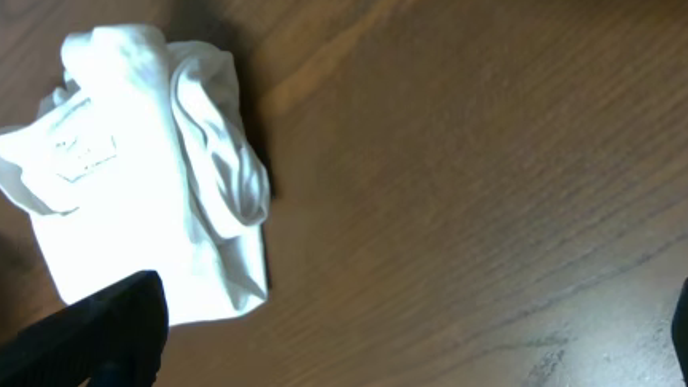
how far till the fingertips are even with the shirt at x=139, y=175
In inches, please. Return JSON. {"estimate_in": 6.4}
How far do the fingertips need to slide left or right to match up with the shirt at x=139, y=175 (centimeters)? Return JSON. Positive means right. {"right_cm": -15.0}
